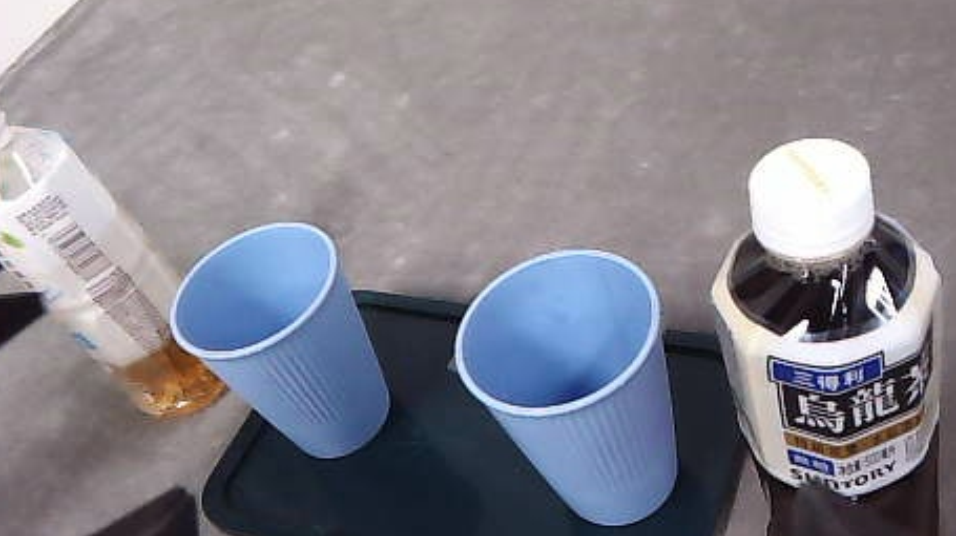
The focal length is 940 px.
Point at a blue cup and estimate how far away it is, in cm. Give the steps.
Position in the image: (265, 312)
Edges: (210, 253), (387, 406)
Apparent size = sqrt((387 - 210)^2 + (406 - 253)^2) = 234 px
Real size ≈ 11.7 cm
Depth = focal length * real size / apparent size = 940 * 11.7 / 234 = 47.0 cm
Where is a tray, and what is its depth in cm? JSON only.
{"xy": [440, 511], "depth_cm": 45.3}
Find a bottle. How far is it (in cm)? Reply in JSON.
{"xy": [24, 190], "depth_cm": 43.8}
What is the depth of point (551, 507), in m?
0.436
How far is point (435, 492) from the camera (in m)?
0.460
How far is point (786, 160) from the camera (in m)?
0.248
